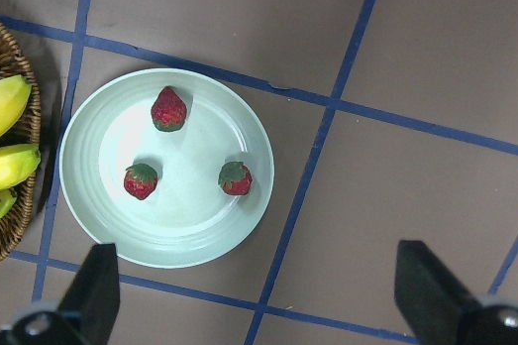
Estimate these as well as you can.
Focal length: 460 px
**Question:** For pointing straight at the small red strawberry at pixel x=169, y=108, is the needed shift up or down in the camera frame?
Options: down | up
**Answer:** up

**Question:** From the jaws, how far left or right is the small red strawberry at pixel x=169, y=108?
Options: 0.06 m right | 0.06 m left
**Answer:** 0.06 m left

**Question:** From fingertips to the plate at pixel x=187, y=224, what's the distance?
Options: 0.31 m | 0.46 m
**Answer:** 0.31 m

**Question:** i need the depth for the small red strawberry at pixel x=169, y=108
Options: 0.40 m | 0.23 m
**Answer:** 0.40 m

